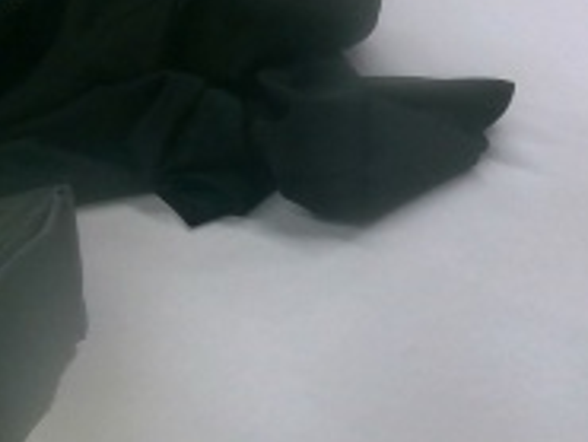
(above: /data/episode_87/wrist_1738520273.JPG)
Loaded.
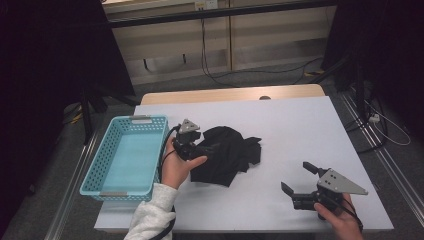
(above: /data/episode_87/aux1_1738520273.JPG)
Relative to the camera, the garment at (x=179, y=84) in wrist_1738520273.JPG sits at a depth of 25.5 centimeters.
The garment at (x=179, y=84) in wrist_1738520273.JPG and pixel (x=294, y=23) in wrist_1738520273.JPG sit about 4.9 centimeters from each other.
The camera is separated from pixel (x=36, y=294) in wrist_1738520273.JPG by 8.3 centimeters.
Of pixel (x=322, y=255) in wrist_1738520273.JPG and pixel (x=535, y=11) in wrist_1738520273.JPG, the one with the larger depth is pixel (x=535, y=11) in wrist_1738520273.JPG.
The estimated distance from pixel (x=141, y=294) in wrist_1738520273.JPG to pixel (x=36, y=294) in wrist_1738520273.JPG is 13.5 centimeters.
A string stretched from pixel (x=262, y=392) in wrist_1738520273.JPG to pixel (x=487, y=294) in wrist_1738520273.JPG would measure 7.3 centimeters.
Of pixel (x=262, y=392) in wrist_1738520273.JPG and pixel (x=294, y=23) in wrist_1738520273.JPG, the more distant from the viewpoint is pixel (x=294, y=23) in wrist_1738520273.JPG.
